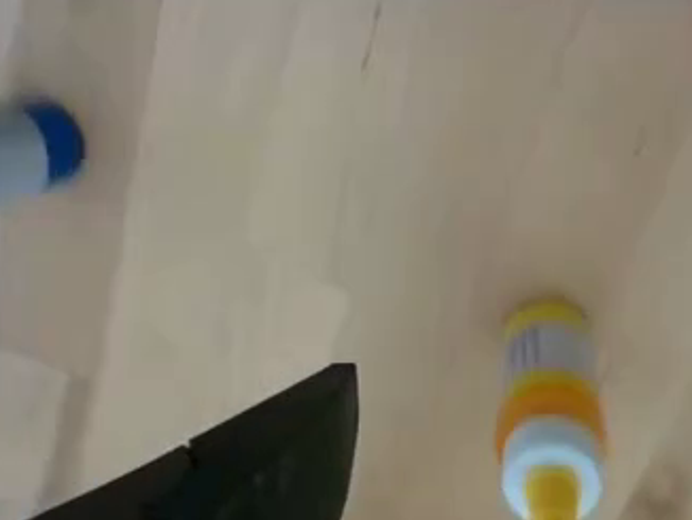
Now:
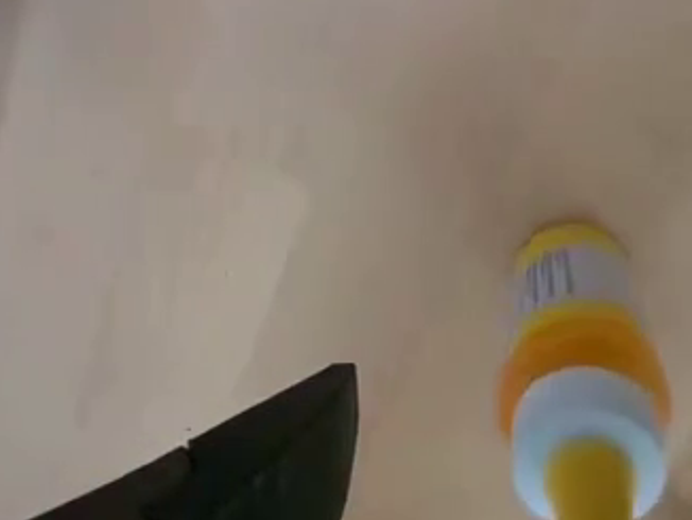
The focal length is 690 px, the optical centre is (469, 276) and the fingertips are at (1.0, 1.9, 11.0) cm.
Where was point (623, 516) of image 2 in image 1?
out of view
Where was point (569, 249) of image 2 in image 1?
[539, 326]
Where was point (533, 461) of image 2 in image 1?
[517, 486]
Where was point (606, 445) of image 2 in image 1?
[563, 473]
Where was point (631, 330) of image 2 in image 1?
[579, 386]
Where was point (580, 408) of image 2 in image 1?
[546, 446]
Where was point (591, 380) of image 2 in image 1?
[552, 426]
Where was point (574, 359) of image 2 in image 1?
[540, 410]
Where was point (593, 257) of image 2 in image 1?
[557, 331]
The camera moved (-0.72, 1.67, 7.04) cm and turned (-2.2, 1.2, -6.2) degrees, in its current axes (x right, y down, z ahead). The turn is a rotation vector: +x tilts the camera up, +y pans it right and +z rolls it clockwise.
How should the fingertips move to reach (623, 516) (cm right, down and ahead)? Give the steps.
In image 1: out of view, so can't triangulate
Depth by eye ≈ 10.6 cm
Right of the camera = (x - centre x) · depth / focal length = (623 - 469) · 10.6 / 690 = 2.4 cm
Down from the camera = (y - centre y) · depth / focal length = (516 - 276) · 10.6 / 690 = 3.7 cm
Offset = (right, down, depth) - fingertips = (2.4, 3.7, 10.6) - (1.0, 1.9, 11.0) = (1.4, 1.8, -0.4) cm
Between the fingers? maybe
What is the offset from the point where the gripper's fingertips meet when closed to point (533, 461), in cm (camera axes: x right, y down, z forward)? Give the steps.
In image 1: (517, 486)
Lens distortion: small
With the camera's turn undone = (517, 486) rotated by (2.2, -1.2, 6.2) degrees = (481, 460)
Shift in x = 481 - 533 = -52 px
Pixels from centre = 481 - 469 = 12 px
Depth = (focal length · move right - pixels from centre · move ahead) / shift = (690 · (-0.72) - 12 · 7.04) / (-52) = (-496.8 - 84.48) / (-52) = -581.28 / (-52) = 11.2 cm
Right of the camera = (x - centre x) · depth / focal length = (533 - 469) · 11.2 / 690 = 1.0 cm
Down from the camera = (y - centre y) · depth / focal length = (461 - 276) · 11.2 / 690 = 3.0 cm
Offset = (right, down, depth) - fingertips = (1.0, 3.0, 11.2) - (1.0, 1.9, 11.0) = (0.0, 1.1, 0.2) cm
Between the fingers? maybe
